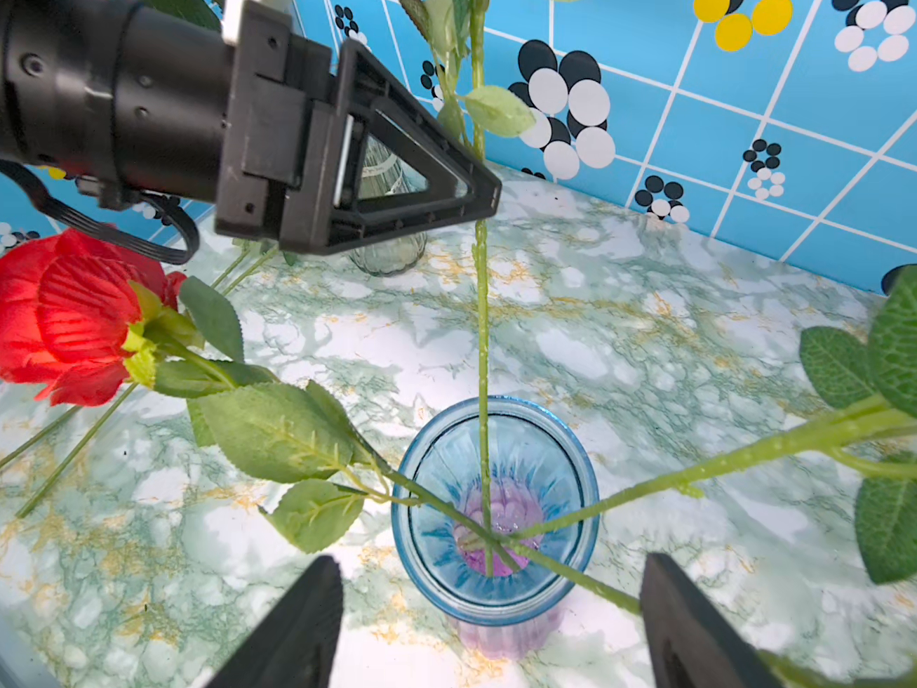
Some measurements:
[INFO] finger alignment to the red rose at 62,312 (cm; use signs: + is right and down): (-17, +0)
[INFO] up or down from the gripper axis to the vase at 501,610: down
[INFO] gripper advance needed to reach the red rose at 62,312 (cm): 11
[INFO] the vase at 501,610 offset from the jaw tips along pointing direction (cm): 7
